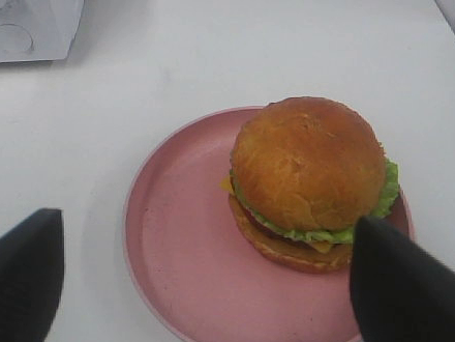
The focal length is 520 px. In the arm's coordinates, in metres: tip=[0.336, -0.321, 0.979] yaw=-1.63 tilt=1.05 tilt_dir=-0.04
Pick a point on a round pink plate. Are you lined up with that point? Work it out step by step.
Round pink plate: at (183, 268)
Spot straight below the gripper: below the image
Offset right in the image ≈ -0.022 m
Offset up in the image ≈ 0.091 m
Image right, in the arm's axes = (cos(yaw), sin(yaw)) = (cos(-1.63), sin(-1.63)) = (-0.059, -0.998)
Image up, in the arm's axes = (-sin(yaw), cos(yaw)) = (0.998, -0.059)
Move = offset right · image right + offset up · image up = -0.022 · (-0.059, -0.998) + 0.091 · (0.998, -0.059) = (0.092, 0.017) m
New position = tip + move = (0.336, -0.321) + (0.092, 0.017) = (0.428, -0.304) m
Length of the move = √(0.092² + 0.017²) = 0.094 m
Lined up (within 0.02 m)? 0.094 ≥ 0.02, so no
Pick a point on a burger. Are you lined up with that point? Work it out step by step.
Burger: at (308, 175)
Spot straight below the gripper: below the image
Offset right in the image ≈ 0.056 m
Offset up in the image ≈ 0.110 m
Image right, in the arm's axes = (cos(yaw), sin(yaw)) = (cos(-1.63), sin(-1.63)) = (-0.059, -0.998)
Image up, in the arm's axes = (-sin(yaw), cos(yaw)) = (0.998, -0.059)
Move = offset right · image right + offset up · image up = 0.056 · (-0.059, -0.998) + 0.110 · (0.998, -0.059) = (0.106, -0.062) m
New position = tip + move = (0.336, -0.321) + (0.106, -0.062) = (0.442, -0.383) m
Length of the move = √(0.106² + (-0.062)²) = 0.123 m
Lined up (within 0.02 m)? 0.123 ≥ 0.02, so no
